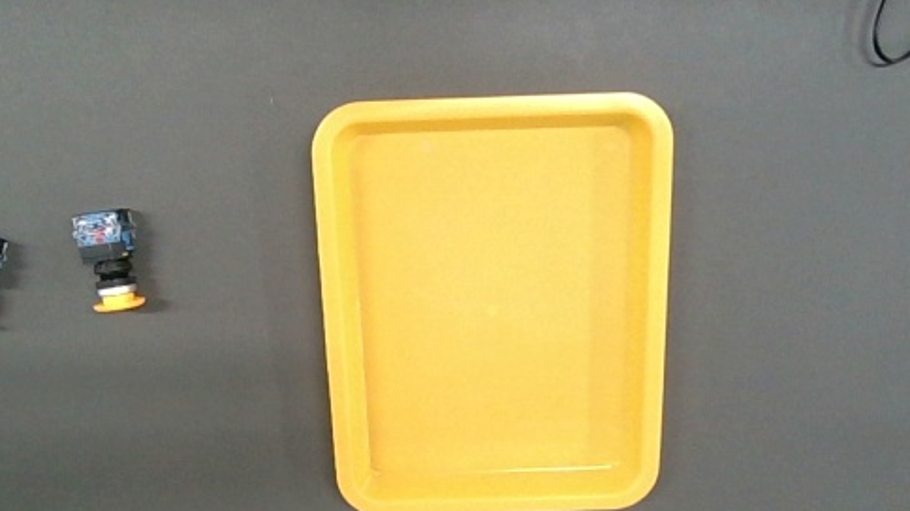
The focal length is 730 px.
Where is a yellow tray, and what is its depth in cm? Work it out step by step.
Location: (497, 228)
Endpoints: (324, 311), (664, 299)
Apparent span = √((664 − 324)² + (311 − 299)²) = 340 px
Physical span ≈ 26.3 cm
Distance = focal length × physical span / apparent span = 730 × 26.3 / 340 = 56.5 cm
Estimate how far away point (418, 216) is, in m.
0.573
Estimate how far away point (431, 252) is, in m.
0.580
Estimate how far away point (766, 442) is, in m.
0.618
